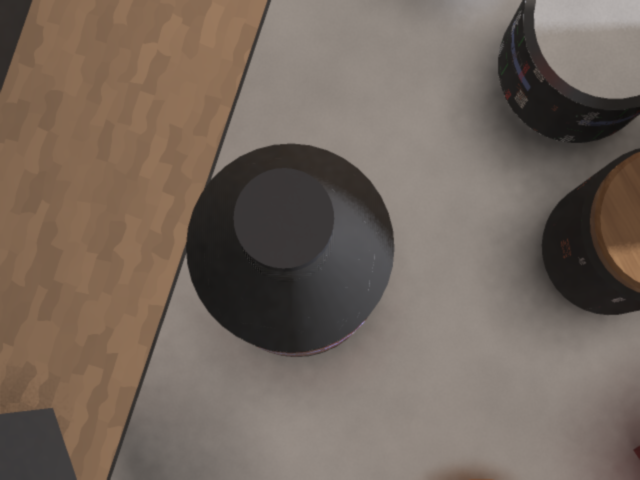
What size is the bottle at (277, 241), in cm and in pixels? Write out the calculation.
Physical span: about 7.5 cm
Opposite edges: (197, 201), (382, 293)
Apparent span = sqrt((382 - 197)^2 + (293 - 201)^2) = 207 px
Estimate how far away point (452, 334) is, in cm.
81.2
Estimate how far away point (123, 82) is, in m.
1.600
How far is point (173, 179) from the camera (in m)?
1.593
